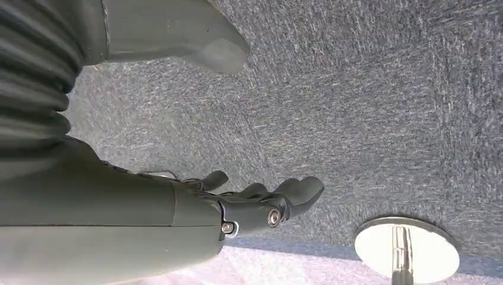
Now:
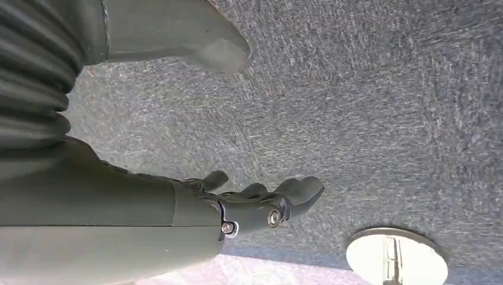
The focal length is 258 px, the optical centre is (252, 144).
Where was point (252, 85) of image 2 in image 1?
[256, 73]
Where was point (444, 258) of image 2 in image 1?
[456, 247]
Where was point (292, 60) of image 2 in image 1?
[297, 46]
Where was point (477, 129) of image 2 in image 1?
[491, 112]
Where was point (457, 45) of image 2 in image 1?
[470, 23]
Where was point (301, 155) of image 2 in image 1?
[307, 145]
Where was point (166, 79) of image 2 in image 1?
[170, 70]
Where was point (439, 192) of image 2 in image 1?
[451, 179]
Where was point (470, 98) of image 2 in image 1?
[484, 80]
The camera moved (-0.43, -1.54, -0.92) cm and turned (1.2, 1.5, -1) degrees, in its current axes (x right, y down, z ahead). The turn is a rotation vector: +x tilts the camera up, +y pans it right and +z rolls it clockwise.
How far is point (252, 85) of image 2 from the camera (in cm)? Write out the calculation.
Match in image 1: (256, 73)
Lens distortion: small
With the camera's turn undone = (256, 73) rotated by (-1.2, -1.5, 1) degrees = (250, 79)
Disparity in y = 79 − 85 = -6 px, too small to triangulate
Depth ≈ 74.5 cm
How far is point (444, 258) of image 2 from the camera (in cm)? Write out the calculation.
Match in image 1: (456, 247)
Lens distortion: small
With the camera's turn undone = (456, 247) rotated by (-1.2, -1.5, 1) degrees = (445, 255)
Disparity in y = 255 − 258 = -3 px, too small to triangulate
Depth ≈ 83.2 cm
